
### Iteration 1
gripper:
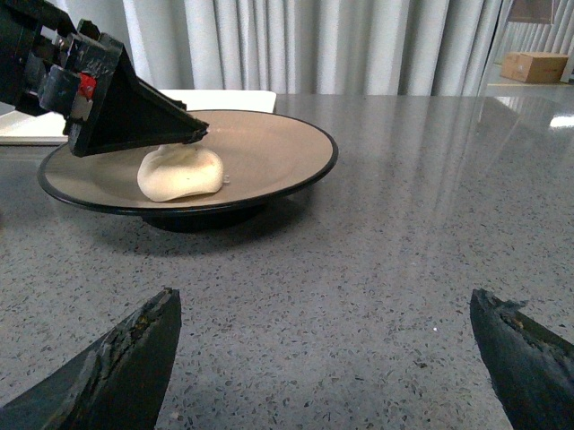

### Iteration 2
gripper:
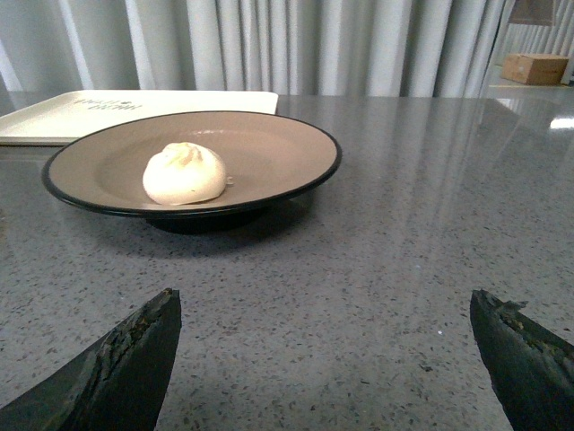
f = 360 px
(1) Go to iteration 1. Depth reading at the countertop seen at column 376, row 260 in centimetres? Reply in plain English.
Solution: Roughly 23.6 cm from the viewpoint.
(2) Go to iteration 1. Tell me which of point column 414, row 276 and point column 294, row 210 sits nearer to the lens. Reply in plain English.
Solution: The closer one is point column 414, row 276.
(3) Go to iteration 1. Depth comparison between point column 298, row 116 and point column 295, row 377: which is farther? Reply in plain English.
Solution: Point column 298, row 116 is further away.
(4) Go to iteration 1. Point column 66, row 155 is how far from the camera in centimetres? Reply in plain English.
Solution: Point column 66, row 155 sits about 27.2 cm away.
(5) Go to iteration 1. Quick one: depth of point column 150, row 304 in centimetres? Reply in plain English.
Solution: That's 8.8 cm.
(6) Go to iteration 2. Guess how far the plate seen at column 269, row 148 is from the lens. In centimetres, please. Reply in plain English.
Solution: Looks like 33.5 cm.
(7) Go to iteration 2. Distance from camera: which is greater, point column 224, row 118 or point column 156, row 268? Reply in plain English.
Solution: Looks like point column 224, row 118.
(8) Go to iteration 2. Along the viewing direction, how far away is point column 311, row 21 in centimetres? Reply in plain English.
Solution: Roughly 65.5 cm.
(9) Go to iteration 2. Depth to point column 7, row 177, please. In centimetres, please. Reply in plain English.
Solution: Looks like 36.4 cm.
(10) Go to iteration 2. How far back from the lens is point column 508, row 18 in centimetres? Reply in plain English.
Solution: Depth: 63.7 cm.
